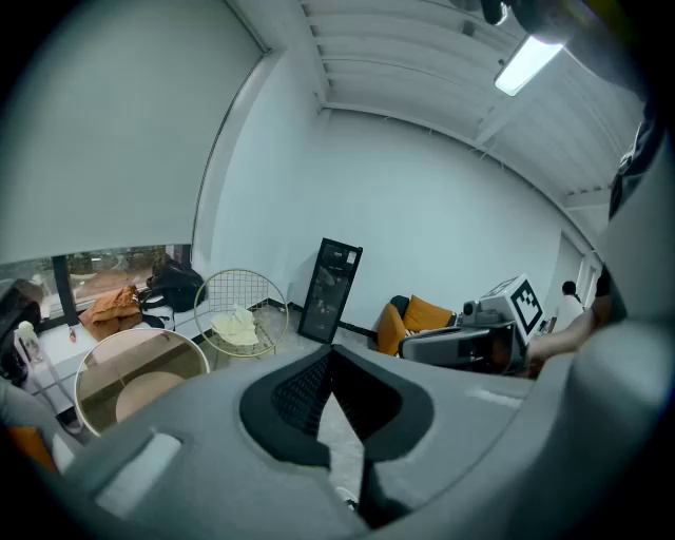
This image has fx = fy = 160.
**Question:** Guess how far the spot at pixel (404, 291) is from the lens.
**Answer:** Approximately 69 in

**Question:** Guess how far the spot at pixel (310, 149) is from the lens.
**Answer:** Approximately 68 in

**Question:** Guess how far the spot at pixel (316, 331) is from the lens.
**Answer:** Approximately 62 in

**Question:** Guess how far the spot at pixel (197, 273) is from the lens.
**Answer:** Approximately 38 in

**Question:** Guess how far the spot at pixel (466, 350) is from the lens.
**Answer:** Approximately 5 in

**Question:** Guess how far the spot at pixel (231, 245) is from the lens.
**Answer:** Approximately 45 in

